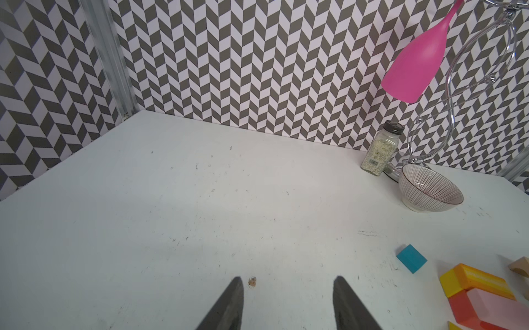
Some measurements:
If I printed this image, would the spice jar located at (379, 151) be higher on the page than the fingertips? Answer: Yes.
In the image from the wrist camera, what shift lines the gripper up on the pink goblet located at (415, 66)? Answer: Right by 24.5 cm, then up by 11.5 cm.
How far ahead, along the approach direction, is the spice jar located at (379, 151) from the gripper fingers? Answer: 34.8 cm.
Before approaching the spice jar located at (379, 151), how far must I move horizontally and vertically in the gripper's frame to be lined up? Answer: Right by 22.2 cm, then down by 4.6 cm.
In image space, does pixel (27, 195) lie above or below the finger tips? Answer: Above.
